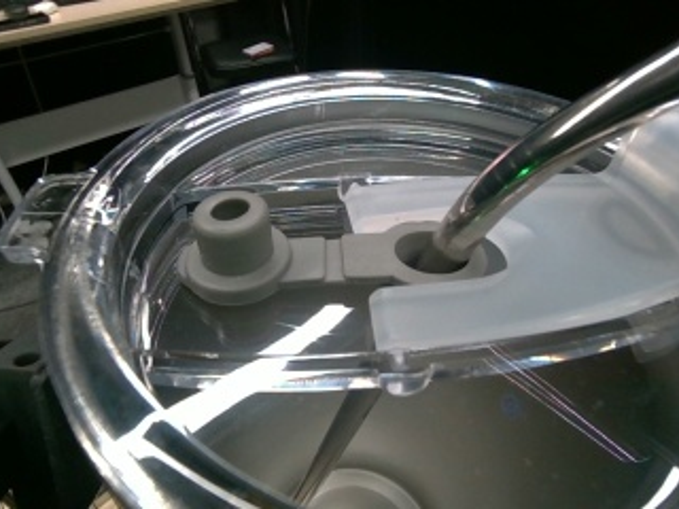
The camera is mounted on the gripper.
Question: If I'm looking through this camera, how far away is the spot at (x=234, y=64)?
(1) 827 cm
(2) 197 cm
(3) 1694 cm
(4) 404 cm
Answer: (2)

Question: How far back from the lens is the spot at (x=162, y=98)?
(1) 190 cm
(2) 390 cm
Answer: (1)

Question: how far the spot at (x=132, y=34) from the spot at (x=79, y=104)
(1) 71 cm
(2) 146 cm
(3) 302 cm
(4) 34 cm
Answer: (4)

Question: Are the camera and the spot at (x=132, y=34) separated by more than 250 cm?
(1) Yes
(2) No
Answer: (2)

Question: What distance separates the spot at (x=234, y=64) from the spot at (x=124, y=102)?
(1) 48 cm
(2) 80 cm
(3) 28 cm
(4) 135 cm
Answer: (1)

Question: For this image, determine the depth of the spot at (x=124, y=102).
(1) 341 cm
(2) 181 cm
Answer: (2)

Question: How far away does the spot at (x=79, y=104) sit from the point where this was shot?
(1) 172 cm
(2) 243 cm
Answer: (1)

